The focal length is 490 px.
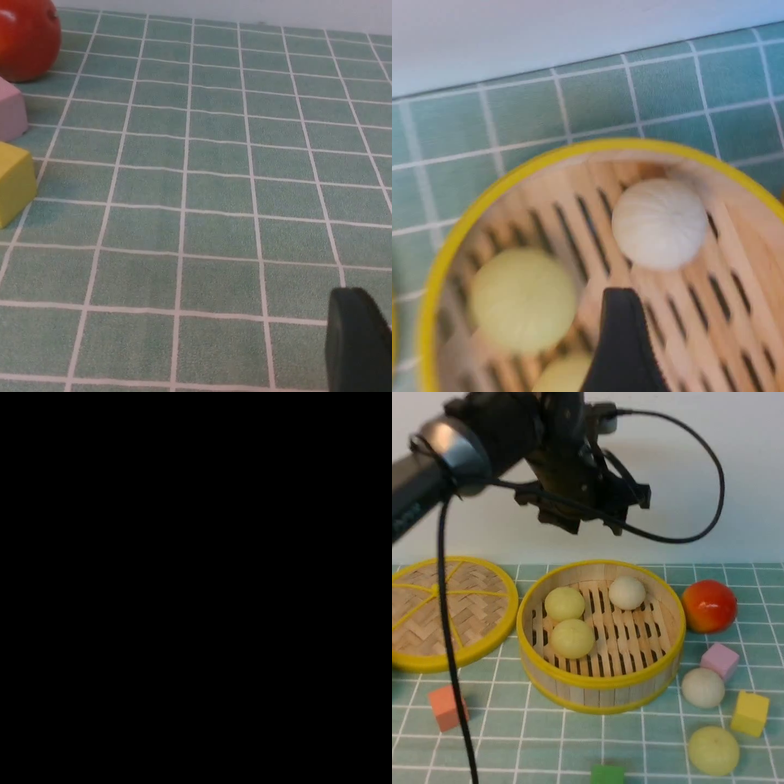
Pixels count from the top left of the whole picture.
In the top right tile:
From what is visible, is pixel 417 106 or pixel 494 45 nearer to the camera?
pixel 494 45

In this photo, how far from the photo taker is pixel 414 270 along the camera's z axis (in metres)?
0.279

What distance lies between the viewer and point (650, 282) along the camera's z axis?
0.287 meters

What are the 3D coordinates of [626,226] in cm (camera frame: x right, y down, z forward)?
(2.0, 1.6, 26.0)

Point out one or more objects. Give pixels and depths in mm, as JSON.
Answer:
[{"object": "basket floor", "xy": [738, 321], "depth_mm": 297}, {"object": "off-white bun", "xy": [659, 223], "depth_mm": 255}]

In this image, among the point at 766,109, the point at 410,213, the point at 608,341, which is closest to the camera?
the point at 608,341

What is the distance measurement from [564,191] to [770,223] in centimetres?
11.3

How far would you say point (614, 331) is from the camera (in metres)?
0.096

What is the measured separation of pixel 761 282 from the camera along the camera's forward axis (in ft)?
0.979

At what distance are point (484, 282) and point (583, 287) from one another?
0.210 feet

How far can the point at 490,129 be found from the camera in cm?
29.6

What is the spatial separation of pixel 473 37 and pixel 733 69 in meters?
0.183

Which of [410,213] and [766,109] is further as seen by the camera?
[766,109]

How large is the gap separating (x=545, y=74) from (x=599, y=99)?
1.48 inches

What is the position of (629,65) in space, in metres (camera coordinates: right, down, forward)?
(0.026, -0.083, 0.318)

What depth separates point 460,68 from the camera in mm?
263

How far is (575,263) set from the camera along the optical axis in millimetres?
277

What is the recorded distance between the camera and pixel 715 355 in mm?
293
